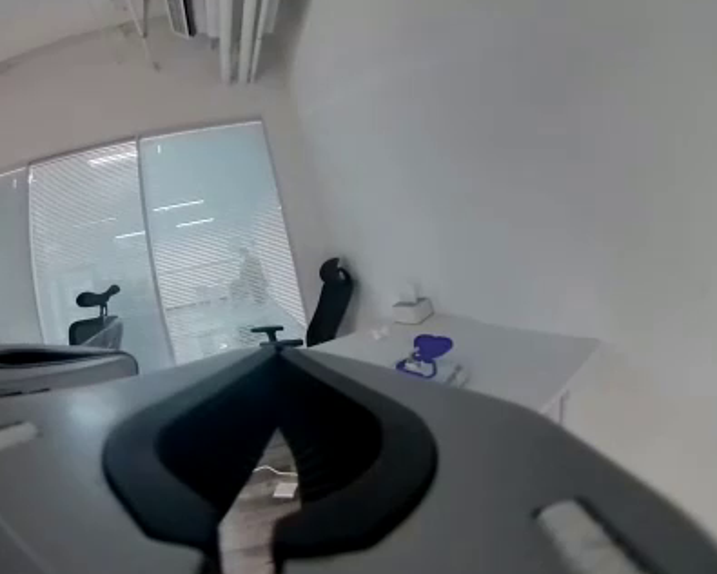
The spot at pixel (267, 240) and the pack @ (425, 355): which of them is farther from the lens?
the spot at pixel (267, 240)
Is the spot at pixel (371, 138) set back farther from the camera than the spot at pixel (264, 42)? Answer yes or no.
no
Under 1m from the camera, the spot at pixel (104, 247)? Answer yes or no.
no
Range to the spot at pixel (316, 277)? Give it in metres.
2.1m
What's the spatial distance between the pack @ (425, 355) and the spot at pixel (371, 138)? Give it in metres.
1.0m
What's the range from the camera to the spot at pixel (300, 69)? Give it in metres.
1.5m
